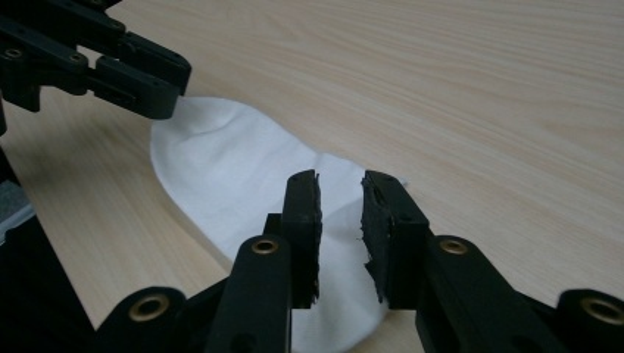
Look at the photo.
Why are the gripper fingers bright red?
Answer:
They aren't; they're black.
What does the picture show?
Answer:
Black robot grippers are over a white, sock-like piece of fabric on a light wood-grain table.
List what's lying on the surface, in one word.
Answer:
Sock
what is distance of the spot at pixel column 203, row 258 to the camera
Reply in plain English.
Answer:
Looks like 17.2 centimeters.
